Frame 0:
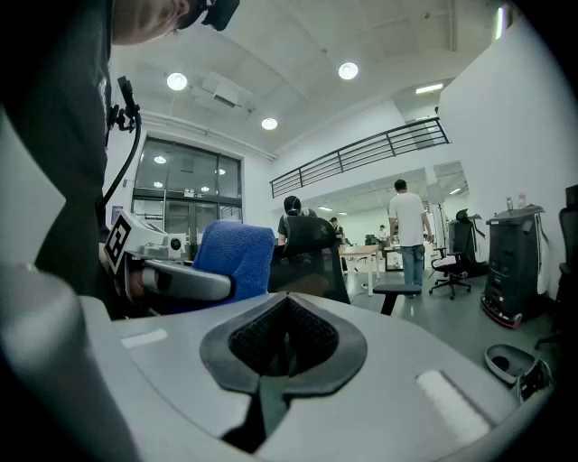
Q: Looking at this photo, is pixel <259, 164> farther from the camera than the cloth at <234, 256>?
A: yep
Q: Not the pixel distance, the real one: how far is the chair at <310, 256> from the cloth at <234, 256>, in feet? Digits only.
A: 1.8
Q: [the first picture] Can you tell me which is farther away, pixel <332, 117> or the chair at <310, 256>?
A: pixel <332, 117>
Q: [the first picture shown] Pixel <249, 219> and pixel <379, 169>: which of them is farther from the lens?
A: pixel <249, 219>
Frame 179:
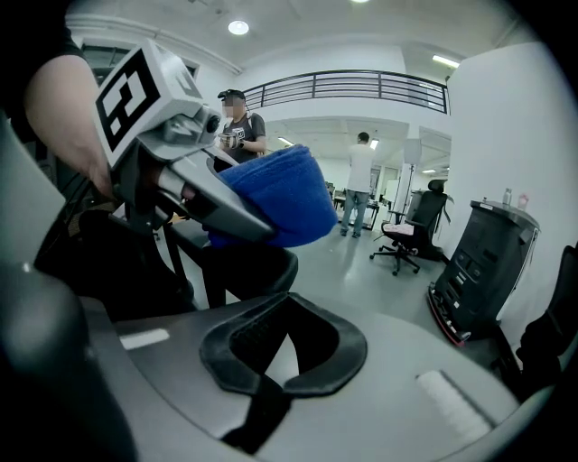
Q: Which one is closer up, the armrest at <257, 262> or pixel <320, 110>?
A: armrest at <257, 262>
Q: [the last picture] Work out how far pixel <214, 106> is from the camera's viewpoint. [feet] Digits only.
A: 10.7
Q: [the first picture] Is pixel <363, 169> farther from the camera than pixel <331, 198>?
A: nope
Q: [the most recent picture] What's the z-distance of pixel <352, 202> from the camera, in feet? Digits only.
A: 7.1
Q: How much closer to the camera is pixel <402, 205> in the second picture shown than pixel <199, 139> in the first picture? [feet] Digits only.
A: 5.1
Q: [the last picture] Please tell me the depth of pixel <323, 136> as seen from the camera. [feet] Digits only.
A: 12.6
